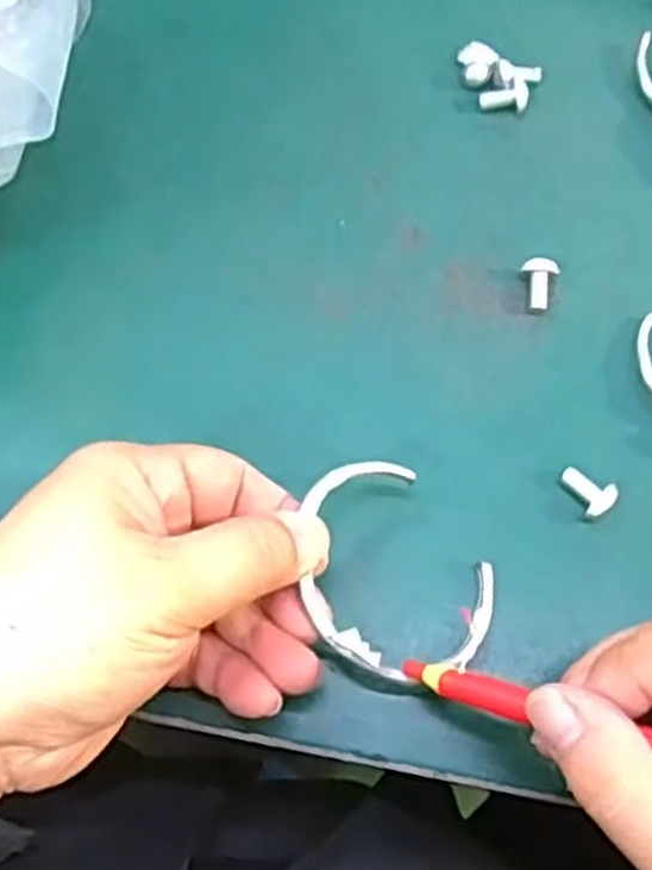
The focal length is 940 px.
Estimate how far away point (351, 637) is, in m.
0.269
